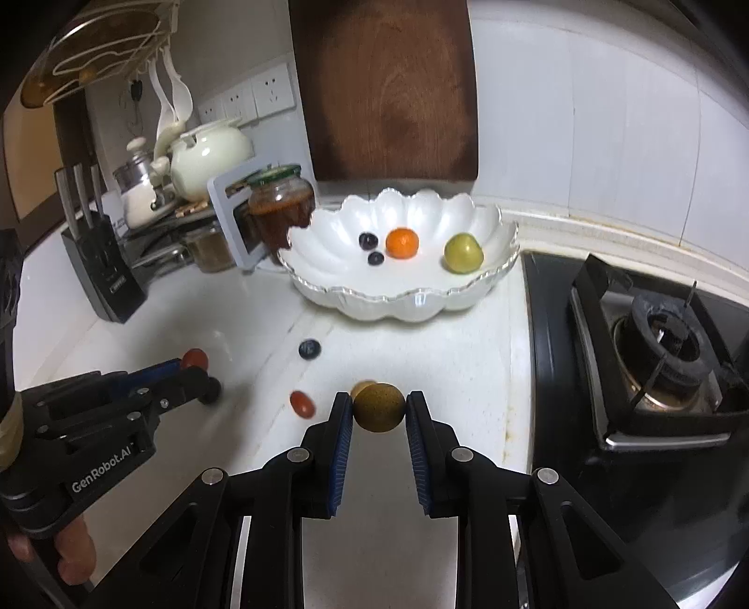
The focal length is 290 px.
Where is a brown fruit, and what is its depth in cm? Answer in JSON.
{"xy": [378, 406], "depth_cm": 11.2}
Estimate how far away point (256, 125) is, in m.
0.42
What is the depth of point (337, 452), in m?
0.08
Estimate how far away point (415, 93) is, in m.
0.30
